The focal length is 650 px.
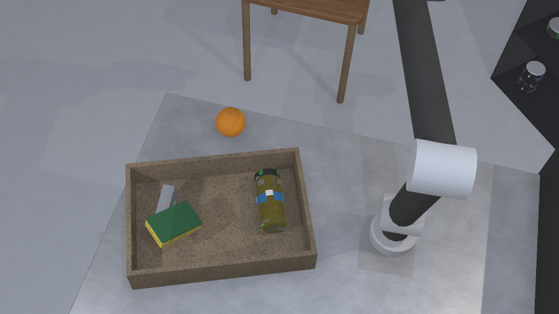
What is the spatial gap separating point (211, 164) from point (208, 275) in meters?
0.252

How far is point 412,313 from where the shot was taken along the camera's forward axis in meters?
1.316

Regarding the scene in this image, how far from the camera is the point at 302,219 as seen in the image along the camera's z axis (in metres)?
1.405

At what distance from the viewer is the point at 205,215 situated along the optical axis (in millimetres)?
1419

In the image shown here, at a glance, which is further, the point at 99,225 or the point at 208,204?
the point at 99,225

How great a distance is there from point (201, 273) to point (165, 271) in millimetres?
75

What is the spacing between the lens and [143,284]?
1.309 metres

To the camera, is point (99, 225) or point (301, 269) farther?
point (99, 225)

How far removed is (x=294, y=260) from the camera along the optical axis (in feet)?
4.299

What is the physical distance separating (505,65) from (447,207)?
52.41 inches

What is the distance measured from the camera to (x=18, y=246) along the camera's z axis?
7.128ft

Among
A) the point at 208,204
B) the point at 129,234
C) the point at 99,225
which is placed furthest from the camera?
the point at 99,225

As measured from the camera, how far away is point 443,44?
8.880 ft

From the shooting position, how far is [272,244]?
1386 mm

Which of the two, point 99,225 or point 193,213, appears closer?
point 193,213

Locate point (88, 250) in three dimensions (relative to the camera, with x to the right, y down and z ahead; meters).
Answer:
(-0.642, 0.316, 2.171)

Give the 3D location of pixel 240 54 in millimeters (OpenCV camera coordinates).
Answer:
(-160, -420, 2650)

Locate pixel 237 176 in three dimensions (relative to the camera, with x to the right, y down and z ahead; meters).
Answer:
(-0.095, 0.046, 1.473)

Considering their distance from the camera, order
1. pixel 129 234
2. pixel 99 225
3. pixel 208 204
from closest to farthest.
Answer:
pixel 129 234 < pixel 208 204 < pixel 99 225

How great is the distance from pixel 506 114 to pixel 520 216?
117.1 cm

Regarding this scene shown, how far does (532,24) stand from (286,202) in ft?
4.756

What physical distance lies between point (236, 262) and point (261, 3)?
1162 mm

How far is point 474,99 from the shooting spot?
2.557 metres
